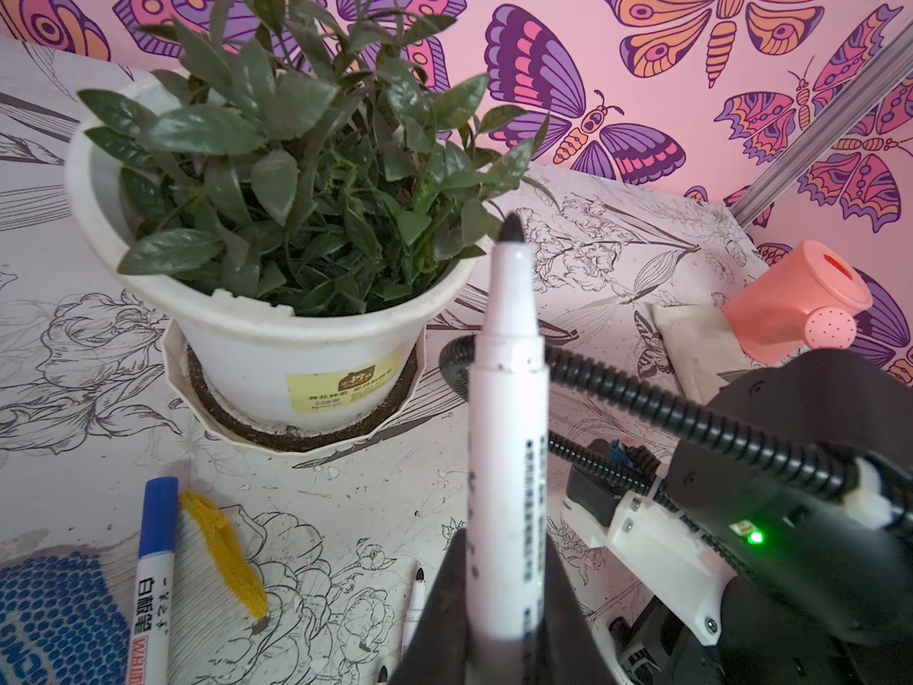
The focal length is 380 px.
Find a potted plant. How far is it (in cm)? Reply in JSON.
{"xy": [283, 195], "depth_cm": 11.8}
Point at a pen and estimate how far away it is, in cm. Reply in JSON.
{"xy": [509, 403], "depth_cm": 5.6}
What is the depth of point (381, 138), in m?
0.155
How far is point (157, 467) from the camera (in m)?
0.217
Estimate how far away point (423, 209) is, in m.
0.157
